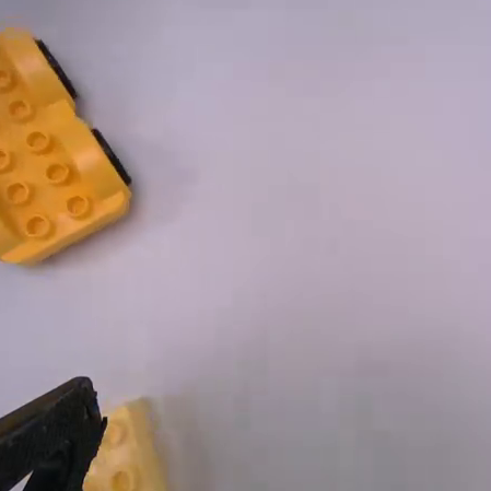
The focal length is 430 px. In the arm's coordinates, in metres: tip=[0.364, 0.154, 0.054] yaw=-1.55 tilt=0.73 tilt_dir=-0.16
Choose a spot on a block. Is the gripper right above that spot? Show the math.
Block: at (126, 469)
Spot straight below the gripper: (274, 379)
Error right in the picture ≈ -0.053 m
Error up in the picture ≈ -0.029 m
Picture right, in the arm's axes = (cos(yaw), sin(yaw)) = (cos(-1.55), sin(-1.55)) = (0.021, -1.000)
Picture up, in the arm's axes = (-sin(yaw), cos(yaw)) = (1.000, 0.021)
Move = error right × picture right + error up × picture up = -0.053 × (0.021, -1.000) + (-0.029) × (1.000, 0.021) = (-0.030, 0.052) m
Target = tip + move = (0.364, 0.154) + (-0.030, 0.052) = (0.334, 0.206) m
Length of the move = √((-0.030)² + 0.052²) = 0.060 m
Lined up (within 0.02 m)? 0.060 ≥ 0.02, so no
